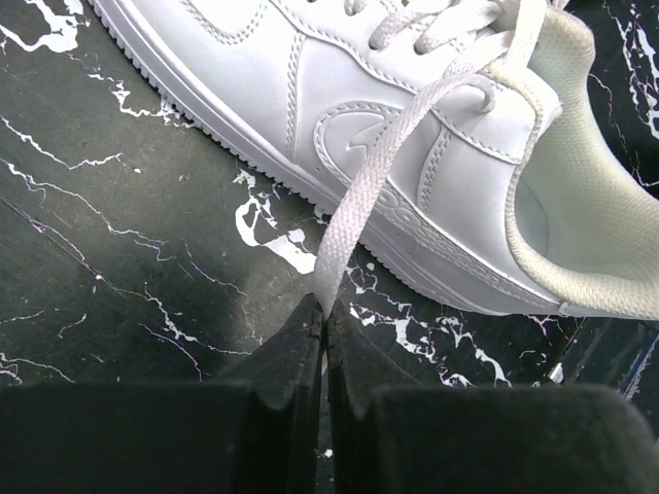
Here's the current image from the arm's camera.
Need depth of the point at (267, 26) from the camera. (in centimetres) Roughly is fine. Around 15 cm
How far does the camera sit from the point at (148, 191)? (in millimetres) Around 192 mm
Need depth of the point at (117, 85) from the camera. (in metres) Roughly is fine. Around 0.19 m
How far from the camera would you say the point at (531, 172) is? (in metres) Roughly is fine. Around 0.19 m
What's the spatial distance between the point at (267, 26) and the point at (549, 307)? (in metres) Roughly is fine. Around 0.15 m
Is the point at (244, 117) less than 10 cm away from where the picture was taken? No
